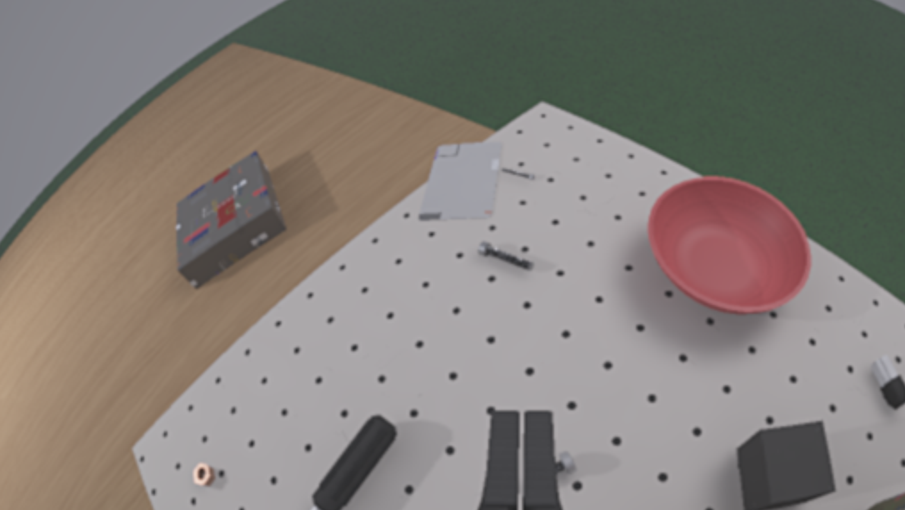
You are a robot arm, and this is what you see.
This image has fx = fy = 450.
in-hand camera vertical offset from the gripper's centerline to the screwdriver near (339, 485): Down: 96 mm.
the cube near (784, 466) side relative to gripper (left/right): Right.
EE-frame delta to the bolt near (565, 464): Right: 21 mm / down: 84 mm / forward: 52 mm.
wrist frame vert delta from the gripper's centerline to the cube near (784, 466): Down: 60 mm.
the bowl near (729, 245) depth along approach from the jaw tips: 171 mm.
